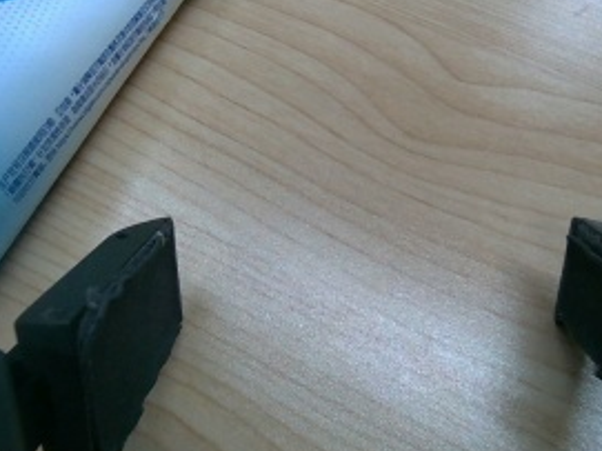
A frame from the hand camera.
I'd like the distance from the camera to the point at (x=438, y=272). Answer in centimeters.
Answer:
10.7
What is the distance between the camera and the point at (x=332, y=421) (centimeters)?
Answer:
9.5
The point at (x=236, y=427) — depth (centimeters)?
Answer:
9.5
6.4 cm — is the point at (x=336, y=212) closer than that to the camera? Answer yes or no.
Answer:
no
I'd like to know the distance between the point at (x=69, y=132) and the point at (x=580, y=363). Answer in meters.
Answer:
0.123
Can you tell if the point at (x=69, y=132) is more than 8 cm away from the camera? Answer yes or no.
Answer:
yes
